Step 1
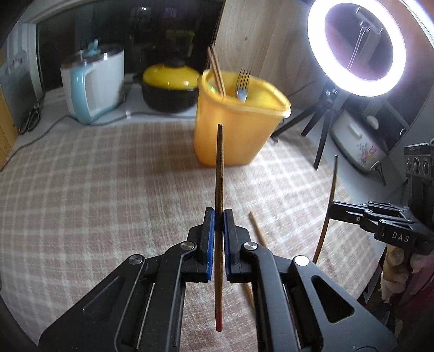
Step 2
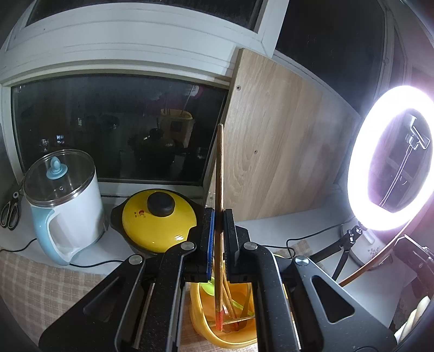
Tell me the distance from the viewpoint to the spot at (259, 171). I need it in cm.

40

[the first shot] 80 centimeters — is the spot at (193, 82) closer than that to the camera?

Yes.

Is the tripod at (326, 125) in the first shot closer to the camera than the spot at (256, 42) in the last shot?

No.

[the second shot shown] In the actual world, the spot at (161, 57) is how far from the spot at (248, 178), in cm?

32

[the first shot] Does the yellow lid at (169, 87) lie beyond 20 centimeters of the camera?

Yes.

